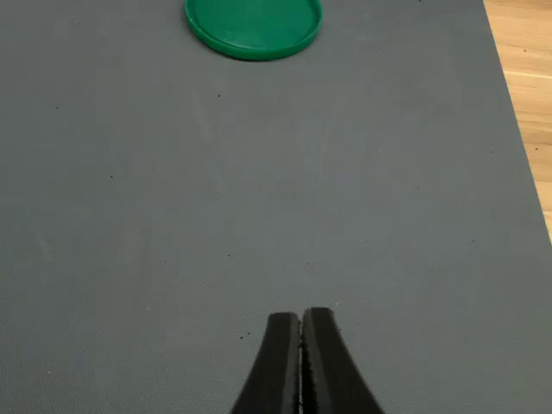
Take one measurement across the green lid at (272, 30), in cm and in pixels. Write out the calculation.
Actual size ≈ 7.9 cm
Endpoints: (191, 30), (319, 30)
Apparent size = 319 - 191 = 128 px
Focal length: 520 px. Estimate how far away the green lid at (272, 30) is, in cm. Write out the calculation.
Distance from the camera = focal length × actual size / apparent size = 520 × 7.9 / 128 = 32.1 cm
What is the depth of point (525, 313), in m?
0.24
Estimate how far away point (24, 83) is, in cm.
29.1
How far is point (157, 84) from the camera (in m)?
0.30
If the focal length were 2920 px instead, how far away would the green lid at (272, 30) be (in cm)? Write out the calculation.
Distance from the camera = focal length × actual size / apparent size = 2920 × 7.9 / 128 = 180.2 cm
